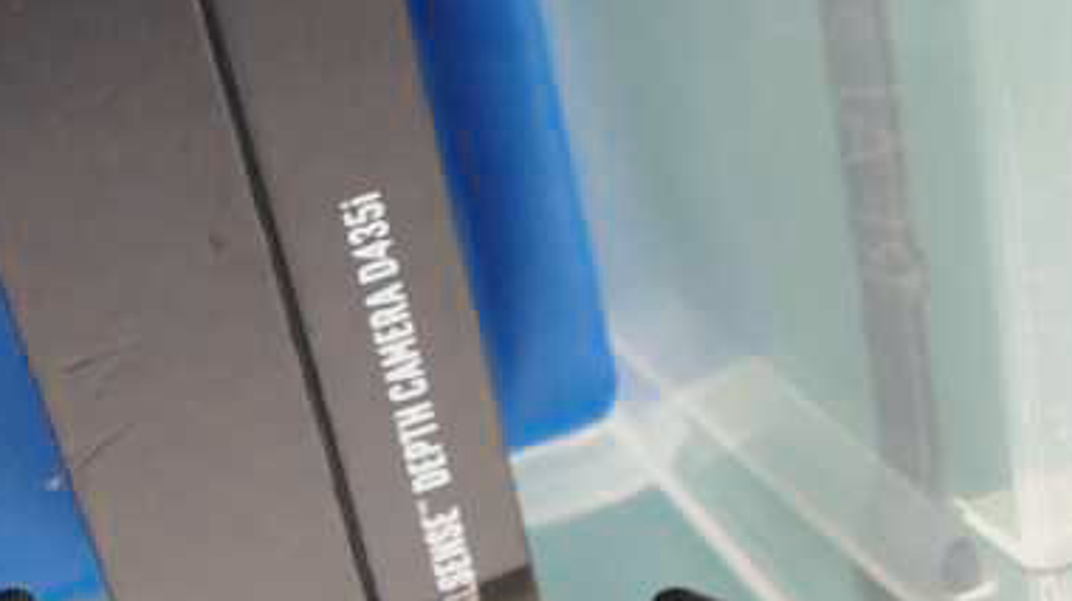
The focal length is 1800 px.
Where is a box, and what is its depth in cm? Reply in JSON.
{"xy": [263, 385], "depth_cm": 21.3}
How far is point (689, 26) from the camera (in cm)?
26.1
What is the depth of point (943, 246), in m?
0.20
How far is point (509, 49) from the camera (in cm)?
28.0
